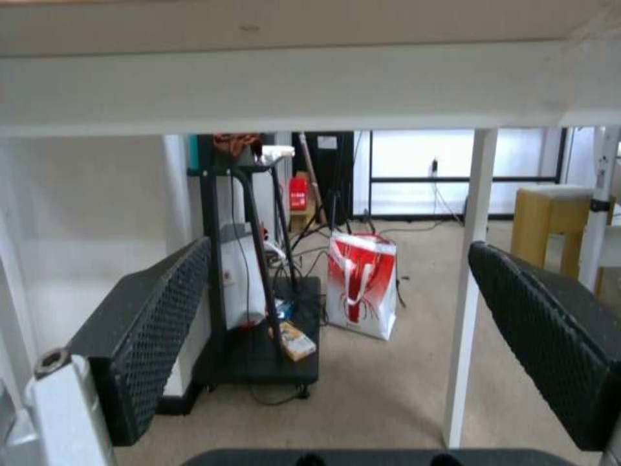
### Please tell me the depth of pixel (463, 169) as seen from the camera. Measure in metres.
2.878 metres

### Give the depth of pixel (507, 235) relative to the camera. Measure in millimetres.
2559 millimetres

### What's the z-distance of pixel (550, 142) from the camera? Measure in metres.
2.778 metres

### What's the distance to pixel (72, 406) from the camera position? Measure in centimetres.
5.9 centimetres

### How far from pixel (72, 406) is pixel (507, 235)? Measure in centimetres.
299.0 centimetres

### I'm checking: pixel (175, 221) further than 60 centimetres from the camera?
Yes

